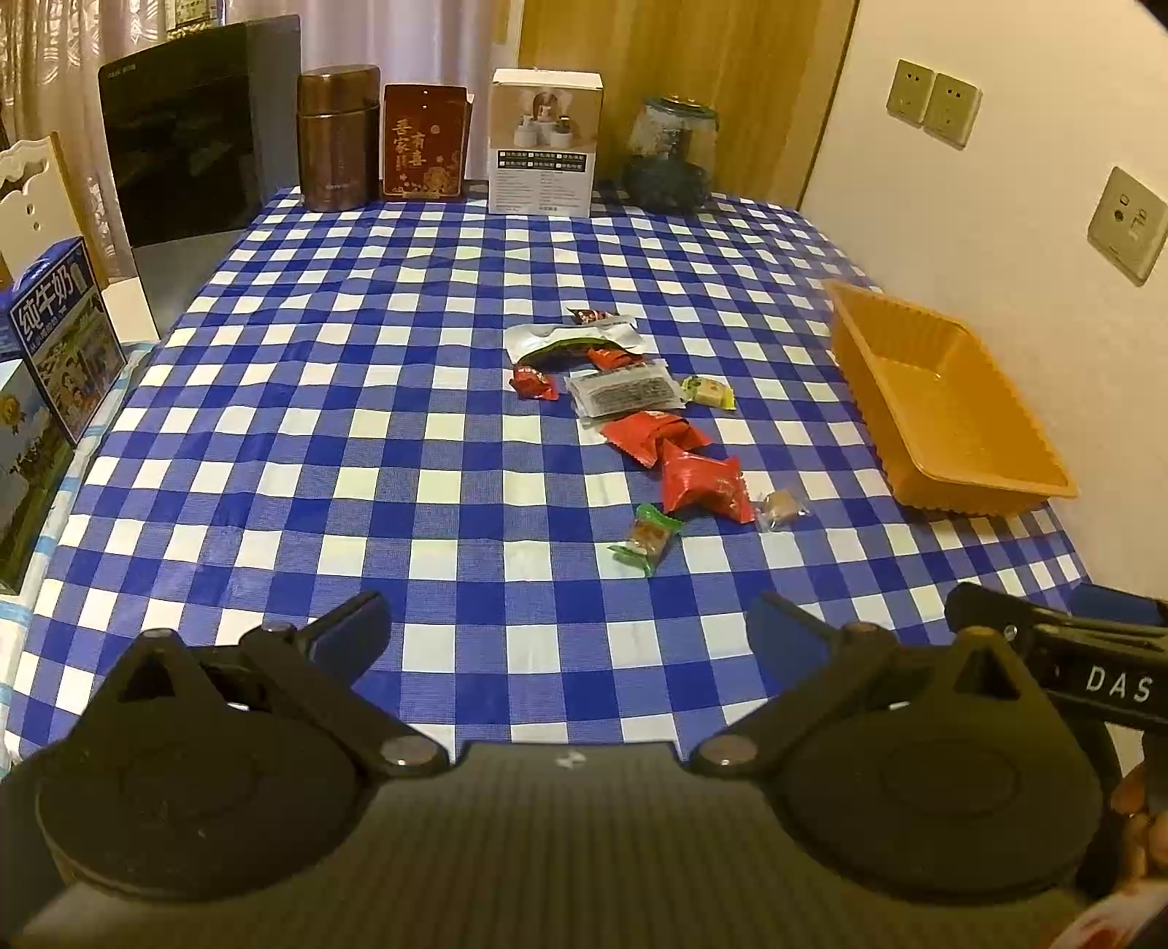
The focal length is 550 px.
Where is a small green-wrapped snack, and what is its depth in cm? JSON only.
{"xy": [647, 542], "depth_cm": 31.7}
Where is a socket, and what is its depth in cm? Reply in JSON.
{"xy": [950, 113], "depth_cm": 45.0}
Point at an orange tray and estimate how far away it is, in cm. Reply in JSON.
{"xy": [958, 443], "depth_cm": 44.4}
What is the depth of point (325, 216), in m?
0.61
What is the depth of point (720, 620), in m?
0.30
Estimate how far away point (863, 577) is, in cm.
32.7
